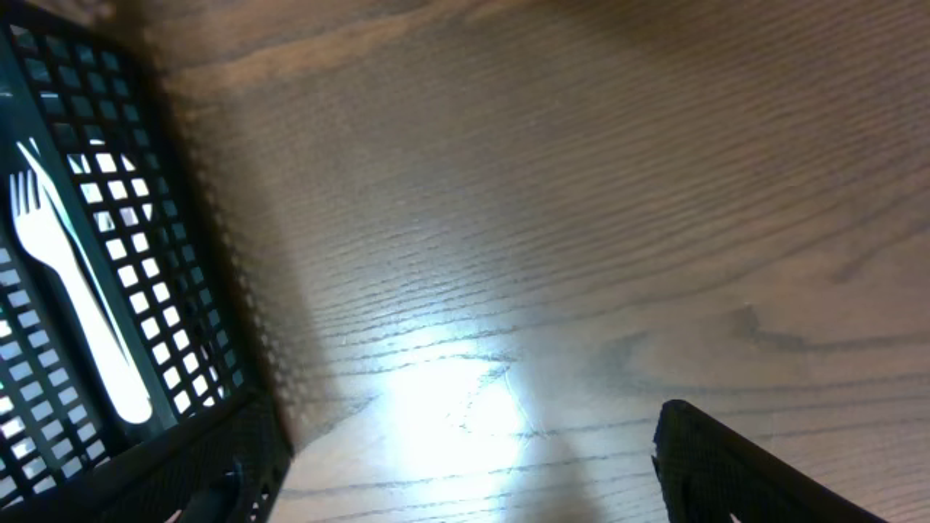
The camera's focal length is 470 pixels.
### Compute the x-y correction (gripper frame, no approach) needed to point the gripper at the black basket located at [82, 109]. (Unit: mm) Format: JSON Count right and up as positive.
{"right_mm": -161, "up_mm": 47}

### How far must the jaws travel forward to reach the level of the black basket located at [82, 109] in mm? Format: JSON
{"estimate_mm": 133}

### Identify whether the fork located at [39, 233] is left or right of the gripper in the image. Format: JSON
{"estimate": "left"}

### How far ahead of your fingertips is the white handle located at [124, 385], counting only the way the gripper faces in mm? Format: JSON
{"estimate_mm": 152}

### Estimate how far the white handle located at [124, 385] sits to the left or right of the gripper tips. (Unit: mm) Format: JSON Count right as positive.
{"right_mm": -204}

